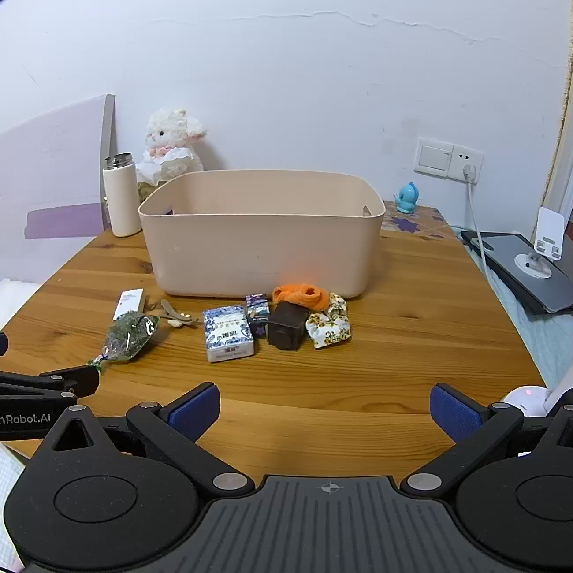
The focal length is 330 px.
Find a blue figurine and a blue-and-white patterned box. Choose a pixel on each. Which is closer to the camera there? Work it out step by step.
Blue figurine: at (408, 195), depth ~ 68.9 cm
Blue-and-white patterned box: at (227, 331), depth ~ 31.8 cm
Comparison: 31.8 < 68.9
Closer to the camera: blue-and-white patterned box
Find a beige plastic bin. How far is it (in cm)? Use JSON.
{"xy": [249, 231], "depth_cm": 32.9}
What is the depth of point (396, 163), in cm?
72.4
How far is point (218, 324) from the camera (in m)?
0.32
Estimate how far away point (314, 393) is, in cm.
29.5
